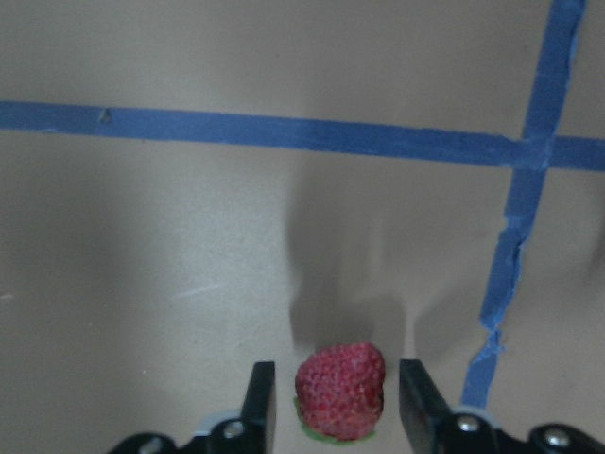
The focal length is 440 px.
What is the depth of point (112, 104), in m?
0.145
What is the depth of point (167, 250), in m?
0.161
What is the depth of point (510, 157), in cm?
13.5
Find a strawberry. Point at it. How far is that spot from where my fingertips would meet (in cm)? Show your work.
Where the fingertips would meet: at (337, 386), depth ~ 16.0 cm
Strawberry: at (338, 380), depth ~ 14.6 cm
Ahead = object depth - fingertip depth = 14.6 - 16.0 = -1.4 cm
Right of the fingertips ~ -0.1 cm
Down from the fingertips ~ -0.7 cm
Distance = sqrt(ahead**2 + right**2 + down**2) = sqrt((-1.4)**2 + (-0.1)**2 + (-0.7)**2) = 1.6 cm
